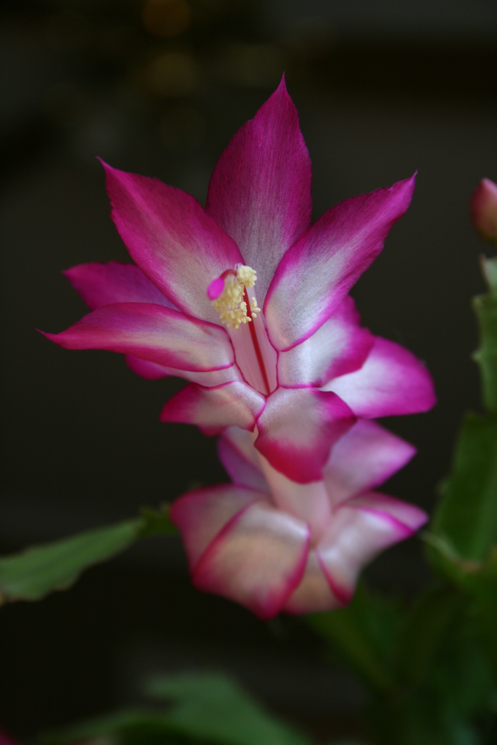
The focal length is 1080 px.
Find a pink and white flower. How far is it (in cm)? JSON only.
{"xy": [293, 289], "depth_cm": 14.3}
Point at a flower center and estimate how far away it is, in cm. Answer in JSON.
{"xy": [238, 307], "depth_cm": 14.7}
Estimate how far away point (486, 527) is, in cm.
19.4
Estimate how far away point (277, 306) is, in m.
0.146
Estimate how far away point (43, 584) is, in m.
0.175
